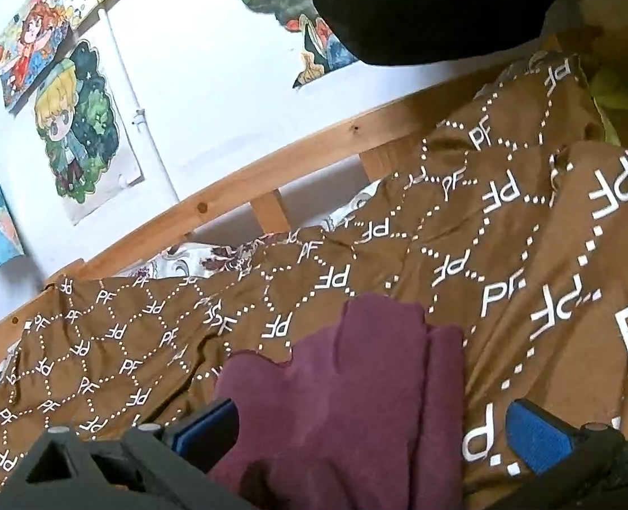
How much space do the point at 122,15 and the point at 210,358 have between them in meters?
0.71

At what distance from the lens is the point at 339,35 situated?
386 mm

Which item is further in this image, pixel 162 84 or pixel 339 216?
pixel 162 84

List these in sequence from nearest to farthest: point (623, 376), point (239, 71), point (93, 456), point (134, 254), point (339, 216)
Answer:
point (93, 456) → point (623, 376) → point (339, 216) → point (239, 71) → point (134, 254)

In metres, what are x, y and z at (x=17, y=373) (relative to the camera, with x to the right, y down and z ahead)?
(-0.460, 0.159, 0.500)

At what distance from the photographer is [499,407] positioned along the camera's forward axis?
5.96 inches

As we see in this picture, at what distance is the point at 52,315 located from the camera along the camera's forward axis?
580 mm

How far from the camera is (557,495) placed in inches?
2.07

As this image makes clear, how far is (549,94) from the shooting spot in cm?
27.9

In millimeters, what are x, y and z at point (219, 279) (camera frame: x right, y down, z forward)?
(-141, 34, 608)

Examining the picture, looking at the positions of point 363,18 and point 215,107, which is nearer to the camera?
point 363,18

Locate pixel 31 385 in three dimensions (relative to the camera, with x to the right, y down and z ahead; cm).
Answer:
(-42.5, 17.3, 49.3)

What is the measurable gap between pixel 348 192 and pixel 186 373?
0.36m

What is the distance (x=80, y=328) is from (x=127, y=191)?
330 millimetres

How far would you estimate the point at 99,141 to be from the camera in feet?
2.57

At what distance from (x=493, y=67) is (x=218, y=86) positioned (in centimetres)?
45.2

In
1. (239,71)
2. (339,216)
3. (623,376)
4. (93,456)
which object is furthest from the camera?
(239,71)

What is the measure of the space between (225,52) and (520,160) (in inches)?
22.39

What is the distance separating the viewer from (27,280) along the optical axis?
986 millimetres

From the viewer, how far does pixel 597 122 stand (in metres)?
0.23

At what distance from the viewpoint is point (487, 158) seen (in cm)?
32.2

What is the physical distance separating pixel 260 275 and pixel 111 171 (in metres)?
0.51

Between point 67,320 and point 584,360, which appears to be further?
point 67,320
